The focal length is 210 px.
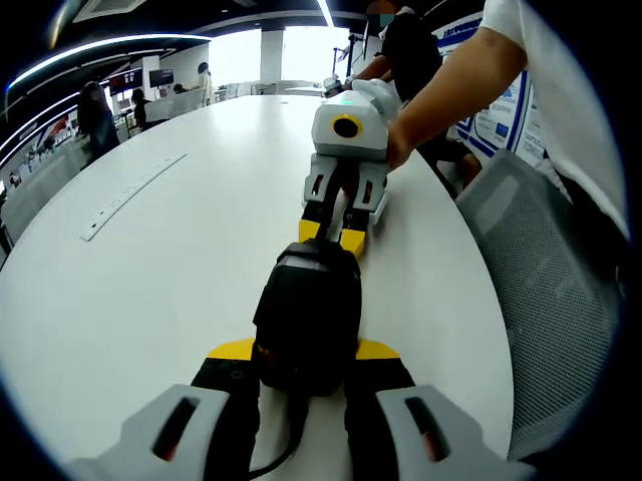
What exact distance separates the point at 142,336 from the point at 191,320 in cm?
5.2

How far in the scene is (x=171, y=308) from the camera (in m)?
0.149

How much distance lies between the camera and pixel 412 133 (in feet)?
0.814

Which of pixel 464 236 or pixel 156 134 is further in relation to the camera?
pixel 156 134

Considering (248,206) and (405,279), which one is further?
(248,206)

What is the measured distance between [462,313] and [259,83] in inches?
232.31

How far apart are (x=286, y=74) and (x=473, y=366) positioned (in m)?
5.898

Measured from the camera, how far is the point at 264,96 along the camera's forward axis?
1355mm

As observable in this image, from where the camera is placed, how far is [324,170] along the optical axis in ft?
0.702

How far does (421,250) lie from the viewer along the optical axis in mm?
226

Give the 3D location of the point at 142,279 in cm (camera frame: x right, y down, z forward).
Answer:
(-17.4, 3.6, 16.4)

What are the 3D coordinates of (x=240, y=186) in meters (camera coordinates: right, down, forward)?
(-0.107, -0.084, 0.292)

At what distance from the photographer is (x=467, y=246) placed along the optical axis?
24.0 cm

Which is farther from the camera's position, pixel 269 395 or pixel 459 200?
pixel 459 200

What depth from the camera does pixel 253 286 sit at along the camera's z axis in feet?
0.581

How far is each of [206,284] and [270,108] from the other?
0.974m

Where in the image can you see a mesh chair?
(542, 261)

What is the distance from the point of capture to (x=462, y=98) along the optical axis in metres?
0.189
